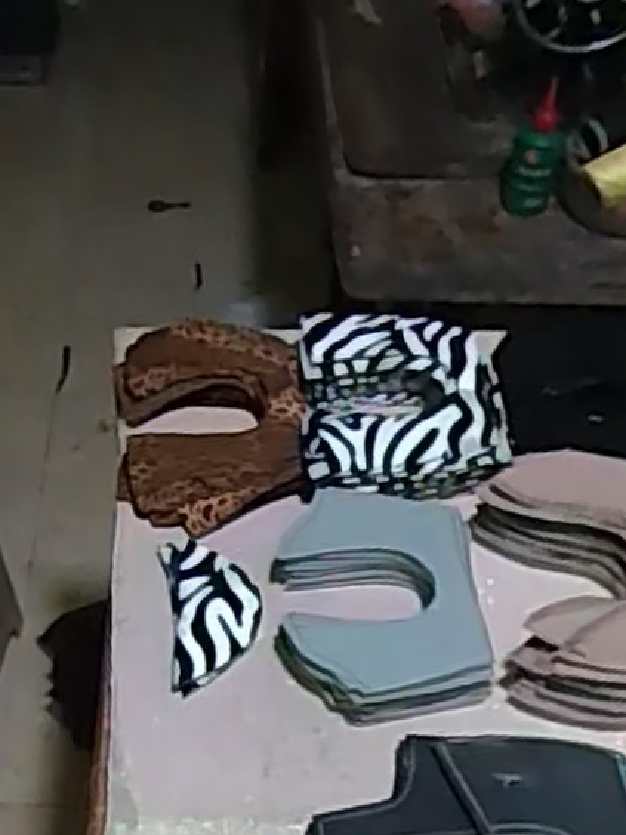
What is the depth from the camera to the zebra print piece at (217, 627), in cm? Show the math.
Opposite edges: (190, 538), (204, 685)
Real span across the line of sight ≈ 9.4 cm
Apparent span = √((204 - 190)² + (685 - 538)²) = 148 px
Focal length ≈ 1130 px
Depth = focal length · real span / apparent span = 1130 · 9.4 / 148 = 71.8 cm
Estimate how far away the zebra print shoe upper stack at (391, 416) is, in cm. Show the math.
Opposite edges: (301, 429), (508, 429)
Real span across the line of sight ≈ 15.0 cm
Apparent span = 508 - 301 = 207 px
Depth = focal length · real span / apparent span = 1130 · 15.0 / 207 = 81.9 cm
